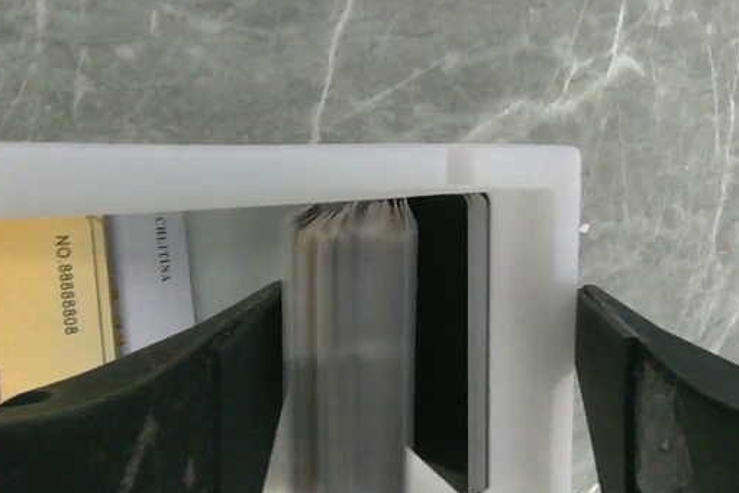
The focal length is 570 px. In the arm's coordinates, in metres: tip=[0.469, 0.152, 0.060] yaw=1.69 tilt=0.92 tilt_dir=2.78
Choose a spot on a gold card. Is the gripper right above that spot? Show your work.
Gold card: pixel (47, 311)
Spot straight below the gripper: (443, 290)
Gap right in the picture ~ -0.088 m
Gap up in the picture ~ -0.003 m
Picture right, in the arm's axes = (cos(yaw), sin(yaw)) = (cos(1.69), sin(1.69)) = (-0.119, 0.993)
Picture up, in the arm's axes = (-sin(yaw), cos(yaw)) = (-0.993, -0.119)
Move = gap right * picture right + gap up * picture up = -0.088 * (-0.119, 0.993) + (-0.003) * (-0.993, -0.119) = (0.013, -0.087) m
Target = tip + move = (0.469, 0.152) + (0.013, -0.087) = (0.482, 0.065) m
Length of the move = sqrt(0.013**2 + (-0.087)**2) = 0.088 m
Lined up (within 0.02 m)? 0.088 >= 0.02, so no
